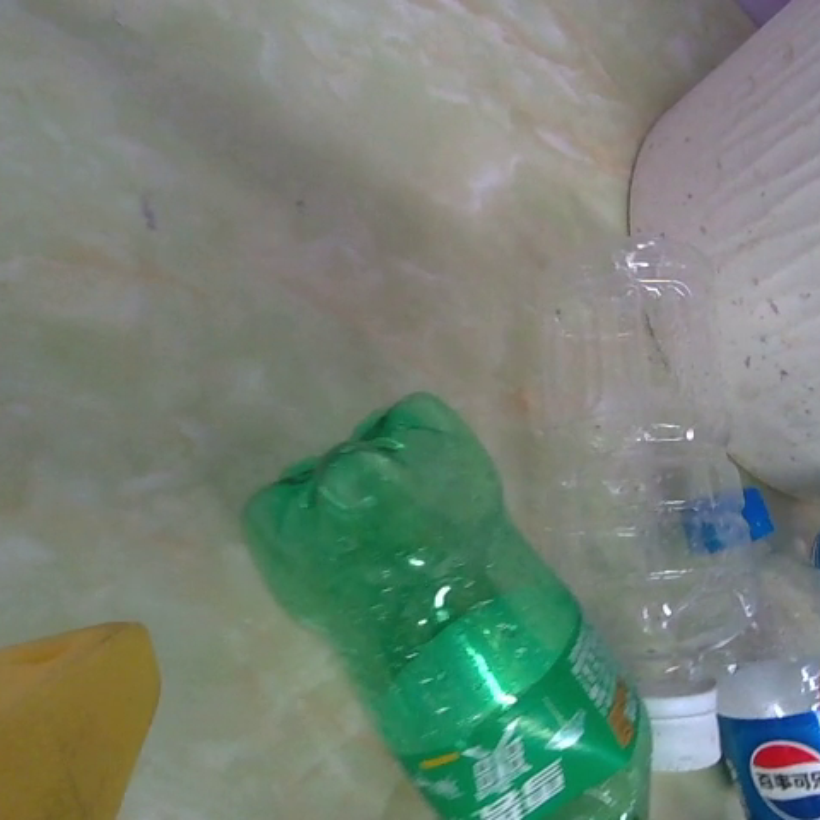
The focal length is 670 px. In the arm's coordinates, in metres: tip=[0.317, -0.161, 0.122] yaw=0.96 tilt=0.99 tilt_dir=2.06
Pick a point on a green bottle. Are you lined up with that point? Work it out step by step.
Green bottle: pixel (386, 542)
Spot straight below the gripper: (325, 622)
Offset right in the picture ≈ 0.009 m
Offset up in the picture ≈ 0.017 m
Picture right, in the arm's axes = (cos(yaw), sin(yaw)) = (cos(0.96), sin(0.96)) = (0.574, 0.819)
Picture up, in the arm's axes = (-sin(yaw), cos(yaw)) = (-0.819, 0.574)
Move = offset right · picture right + offset up · picture up = 0.009 · (0.574, 0.819) + 0.017 · (-0.819, 0.574) = (-0.009, 0.017) m
Goal = tip + move = (0.317, -0.161) + (-0.009, 0.017) = (0.308, -0.144) m
Length of the move = √((-0.009)² + 0.017²) = 0.019 m
Lined up (within 0.02 m)? 0.019 < 0.02, so yes
